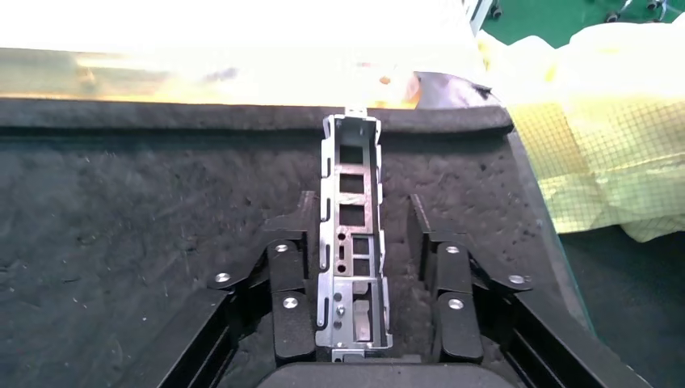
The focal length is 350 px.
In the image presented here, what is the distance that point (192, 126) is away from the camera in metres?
0.215

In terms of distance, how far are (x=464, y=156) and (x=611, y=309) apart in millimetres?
197

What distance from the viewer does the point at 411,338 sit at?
0.176 meters

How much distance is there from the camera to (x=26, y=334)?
155 millimetres

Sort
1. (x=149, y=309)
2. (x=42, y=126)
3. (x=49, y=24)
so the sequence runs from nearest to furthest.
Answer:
1. (x=149, y=309)
2. (x=42, y=126)
3. (x=49, y=24)

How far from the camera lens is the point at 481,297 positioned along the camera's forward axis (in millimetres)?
104

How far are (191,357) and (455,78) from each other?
277 mm

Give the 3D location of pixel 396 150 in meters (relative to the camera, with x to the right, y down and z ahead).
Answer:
(0.034, -0.031, 0.232)

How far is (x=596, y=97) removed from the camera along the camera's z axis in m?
0.300

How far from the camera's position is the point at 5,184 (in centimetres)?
18.6

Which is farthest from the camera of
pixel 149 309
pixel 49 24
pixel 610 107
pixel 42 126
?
pixel 610 107

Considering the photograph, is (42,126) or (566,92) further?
(566,92)

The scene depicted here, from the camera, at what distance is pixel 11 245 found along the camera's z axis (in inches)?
6.78

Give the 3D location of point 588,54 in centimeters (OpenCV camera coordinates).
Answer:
(26.4, -15.5, 37.8)

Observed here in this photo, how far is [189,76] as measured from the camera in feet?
0.791

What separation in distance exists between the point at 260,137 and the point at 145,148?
0.067 metres

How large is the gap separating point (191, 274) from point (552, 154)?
1.019 feet

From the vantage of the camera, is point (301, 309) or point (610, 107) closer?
point (301, 309)

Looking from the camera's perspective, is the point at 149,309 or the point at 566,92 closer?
the point at 149,309

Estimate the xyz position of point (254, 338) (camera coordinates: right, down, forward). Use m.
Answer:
(-0.043, 0.066, 0.166)

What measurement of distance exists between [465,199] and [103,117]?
226 millimetres

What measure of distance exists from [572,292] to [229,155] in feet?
0.712

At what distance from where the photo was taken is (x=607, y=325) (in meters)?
0.288
